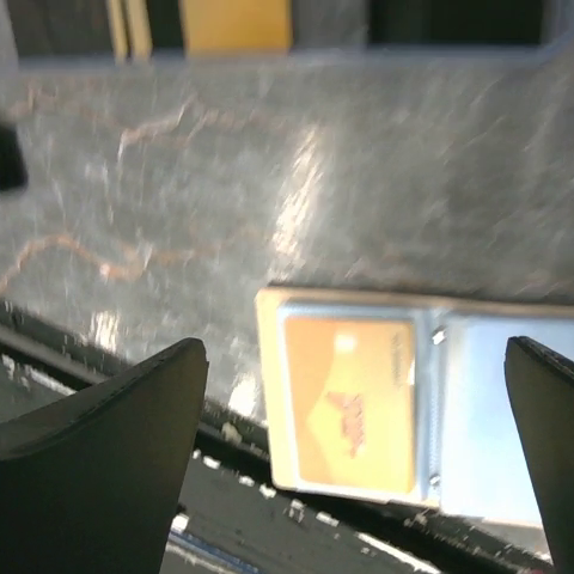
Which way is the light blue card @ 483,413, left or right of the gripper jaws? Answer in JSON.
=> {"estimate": "right"}
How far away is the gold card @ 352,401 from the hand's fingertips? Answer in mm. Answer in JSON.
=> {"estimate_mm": 85}
